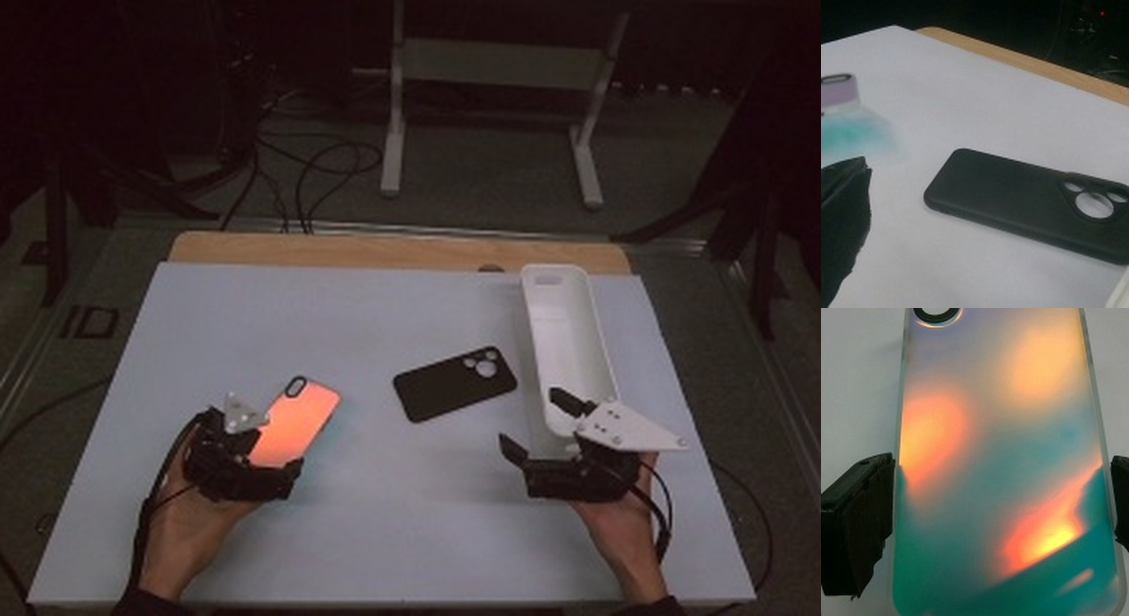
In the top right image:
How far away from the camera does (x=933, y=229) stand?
0.836 ft

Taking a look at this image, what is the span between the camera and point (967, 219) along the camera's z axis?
0.859 feet

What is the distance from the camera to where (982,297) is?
21.0 centimetres

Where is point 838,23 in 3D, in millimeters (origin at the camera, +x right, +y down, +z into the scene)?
(-482, -461, 1175)

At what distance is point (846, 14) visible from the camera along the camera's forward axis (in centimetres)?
118.2

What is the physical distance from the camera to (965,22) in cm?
156.9

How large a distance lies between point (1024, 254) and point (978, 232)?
3.9cm

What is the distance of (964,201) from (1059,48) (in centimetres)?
145.6

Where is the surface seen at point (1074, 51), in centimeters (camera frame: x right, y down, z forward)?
(52.2, -53.7, 174.0)

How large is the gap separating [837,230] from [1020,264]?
17.8 cm

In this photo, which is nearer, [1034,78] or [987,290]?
[987,290]

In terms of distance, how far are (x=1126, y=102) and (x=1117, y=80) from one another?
156.6 centimetres

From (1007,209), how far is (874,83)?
28.6cm

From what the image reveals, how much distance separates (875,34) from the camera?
0.607 metres

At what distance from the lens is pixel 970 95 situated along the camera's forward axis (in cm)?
42.9

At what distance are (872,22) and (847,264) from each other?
4.472 feet

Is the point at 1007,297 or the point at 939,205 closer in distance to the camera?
the point at 1007,297

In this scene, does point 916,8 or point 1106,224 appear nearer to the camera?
point 1106,224

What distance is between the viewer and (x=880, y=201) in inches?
10.88

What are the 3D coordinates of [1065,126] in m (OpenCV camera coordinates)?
(0.101, -0.031, 0.372)

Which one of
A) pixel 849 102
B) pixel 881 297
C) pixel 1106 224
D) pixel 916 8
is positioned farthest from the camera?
pixel 916 8

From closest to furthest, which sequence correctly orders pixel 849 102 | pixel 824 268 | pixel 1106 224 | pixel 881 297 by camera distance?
pixel 824 268
pixel 881 297
pixel 1106 224
pixel 849 102

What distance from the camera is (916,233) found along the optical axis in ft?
0.823
